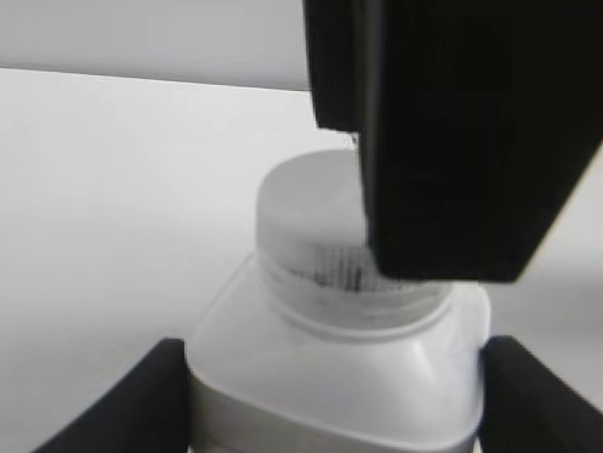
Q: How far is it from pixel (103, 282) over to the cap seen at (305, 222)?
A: Somewhere around 20.7 cm.
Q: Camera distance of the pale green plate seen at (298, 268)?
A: No pale green plate in view, so I can't say.
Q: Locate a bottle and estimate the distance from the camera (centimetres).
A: (335, 362), 10.5 cm
